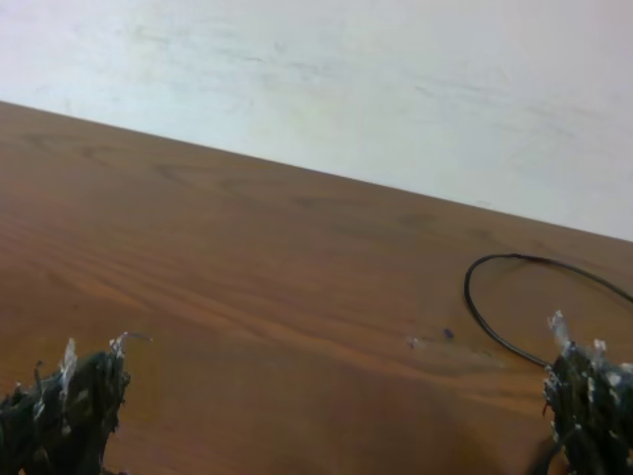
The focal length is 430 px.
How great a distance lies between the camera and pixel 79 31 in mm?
623

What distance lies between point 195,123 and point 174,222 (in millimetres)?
241

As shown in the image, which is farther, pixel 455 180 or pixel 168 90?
pixel 168 90

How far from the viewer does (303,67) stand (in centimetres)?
57.3

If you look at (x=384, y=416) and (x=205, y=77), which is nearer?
(x=384, y=416)

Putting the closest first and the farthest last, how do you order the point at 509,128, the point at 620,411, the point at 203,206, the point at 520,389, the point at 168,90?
the point at 620,411 → the point at 520,389 → the point at 203,206 → the point at 509,128 → the point at 168,90

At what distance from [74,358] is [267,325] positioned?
5.46 inches

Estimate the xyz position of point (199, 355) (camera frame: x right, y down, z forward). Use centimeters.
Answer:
(-8.5, 8.7, 31.7)

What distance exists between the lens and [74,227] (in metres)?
0.436

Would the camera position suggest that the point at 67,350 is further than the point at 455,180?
No

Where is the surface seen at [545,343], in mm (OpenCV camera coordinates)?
(204, 95, 374)

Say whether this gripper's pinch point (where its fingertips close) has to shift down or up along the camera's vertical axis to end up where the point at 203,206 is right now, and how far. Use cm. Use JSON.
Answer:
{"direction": "up", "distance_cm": 7.1}

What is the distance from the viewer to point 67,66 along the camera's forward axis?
0.654 metres

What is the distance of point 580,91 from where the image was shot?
508 mm

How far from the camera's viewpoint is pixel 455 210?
0.587 m

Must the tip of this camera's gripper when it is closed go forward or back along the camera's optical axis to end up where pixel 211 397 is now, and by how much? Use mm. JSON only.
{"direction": "forward", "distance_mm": 193}

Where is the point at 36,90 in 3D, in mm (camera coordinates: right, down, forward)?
(-447, -235, 688)

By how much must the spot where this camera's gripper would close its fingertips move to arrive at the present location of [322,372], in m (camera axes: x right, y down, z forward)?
(0.003, 0.066, 0.223)

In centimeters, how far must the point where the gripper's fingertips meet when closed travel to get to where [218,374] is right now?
23.1

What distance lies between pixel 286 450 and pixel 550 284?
1.132ft

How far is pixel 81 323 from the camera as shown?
0.328 meters

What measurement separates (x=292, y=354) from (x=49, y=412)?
26.5 centimetres

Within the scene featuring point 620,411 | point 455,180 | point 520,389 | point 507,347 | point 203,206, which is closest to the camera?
point 620,411

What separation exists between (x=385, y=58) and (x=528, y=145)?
0.218 m

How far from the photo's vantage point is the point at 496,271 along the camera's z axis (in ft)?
1.531

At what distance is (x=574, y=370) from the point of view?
0.277 ft

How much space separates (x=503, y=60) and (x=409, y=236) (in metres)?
0.245
